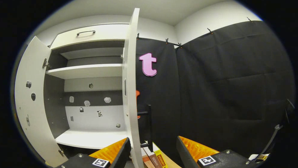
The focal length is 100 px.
Depth check: which is nearer the camera, point x=85, y=141 or point x=175, y=31? Tell me briefly.
Point x=85, y=141 is closest.
how much further back is point x=155, y=142 compared to point x=93, y=92
A rough figure will do. Tell me briefly.
Roughly 31 cm.
Point x=166, y=73 — depth? A rough figure will do. Tell me briefly.
The camera is 116 cm from point x=166, y=73.
the depth at point x=187, y=136? A rough figure will do. Tell me briefly.
The camera is 95 cm from point x=187, y=136.
i need the depth for point x=186, y=111
A rough figure will do. Tell me briefly.
105 cm, roughly.
How long would a straight line from point x=186, y=111 to point x=93, y=92 be? A rough figure will do. Tell me briefly.
~102 cm
